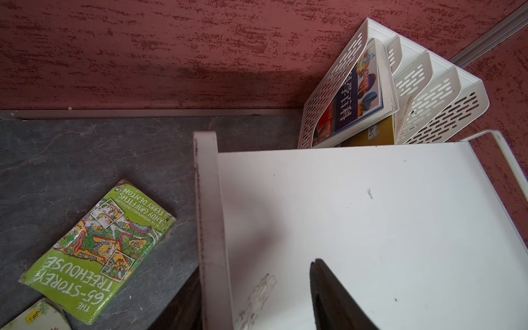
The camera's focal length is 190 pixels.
Left/right direction to push the white slotted file holder at (451, 84) to the green book at (79, 274): left.
the on-screen vertical direction for getting the green book at (79, 274) to the white slotted file holder at (451, 84) is up
